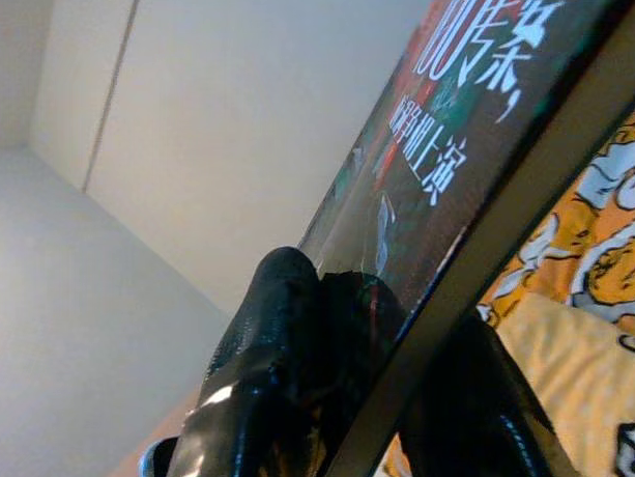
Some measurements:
How far does pixel (x=578, y=347) lie from the point of view of this shot?
Options: 30.8 cm | 44.7 cm
44.7 cm

Check which of pixel (x=573, y=405) and pixel (x=602, y=186) is farther from the camera.
Options: pixel (x=573, y=405) | pixel (x=602, y=186)
pixel (x=602, y=186)

Tell me whether pixel (x=554, y=332) is closer to the camera than pixel (x=599, y=189).
Options: Yes | No
Yes

